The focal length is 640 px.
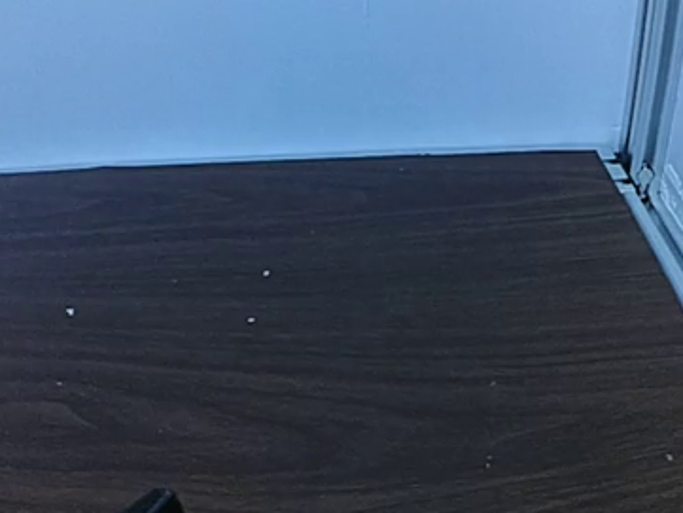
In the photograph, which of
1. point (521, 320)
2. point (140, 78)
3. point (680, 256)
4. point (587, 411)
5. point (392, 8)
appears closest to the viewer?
point (587, 411)

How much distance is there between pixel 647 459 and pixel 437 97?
0.299 metres

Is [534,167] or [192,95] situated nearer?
[534,167]

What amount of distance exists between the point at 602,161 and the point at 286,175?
0.223 meters

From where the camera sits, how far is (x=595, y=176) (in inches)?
16.12

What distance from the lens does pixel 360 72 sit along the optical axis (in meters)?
0.441

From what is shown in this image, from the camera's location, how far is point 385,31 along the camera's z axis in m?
0.423

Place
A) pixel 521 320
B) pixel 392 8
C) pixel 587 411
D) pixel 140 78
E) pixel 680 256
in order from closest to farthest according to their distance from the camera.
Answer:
pixel 587 411 < pixel 521 320 < pixel 680 256 < pixel 392 8 < pixel 140 78

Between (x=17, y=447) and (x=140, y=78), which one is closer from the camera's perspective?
(x=17, y=447)

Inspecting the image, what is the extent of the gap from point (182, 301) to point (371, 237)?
11.5 centimetres

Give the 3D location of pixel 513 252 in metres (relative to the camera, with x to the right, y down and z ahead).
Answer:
(0.096, -0.002, 0.351)

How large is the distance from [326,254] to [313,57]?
6.12 inches

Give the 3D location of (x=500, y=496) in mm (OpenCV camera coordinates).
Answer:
(58, 93, 230)

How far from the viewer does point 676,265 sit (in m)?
0.329

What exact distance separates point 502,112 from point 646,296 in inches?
7.67

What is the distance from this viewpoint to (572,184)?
40.3 centimetres

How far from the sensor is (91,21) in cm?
43.0

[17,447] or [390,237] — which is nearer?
[17,447]

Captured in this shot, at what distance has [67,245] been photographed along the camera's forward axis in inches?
15.45

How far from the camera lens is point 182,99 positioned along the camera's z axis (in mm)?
461

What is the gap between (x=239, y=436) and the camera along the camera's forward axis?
0.874 feet

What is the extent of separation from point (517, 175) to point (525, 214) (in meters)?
0.047

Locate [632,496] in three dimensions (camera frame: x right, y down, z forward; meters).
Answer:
(0.109, 0.096, 0.220)
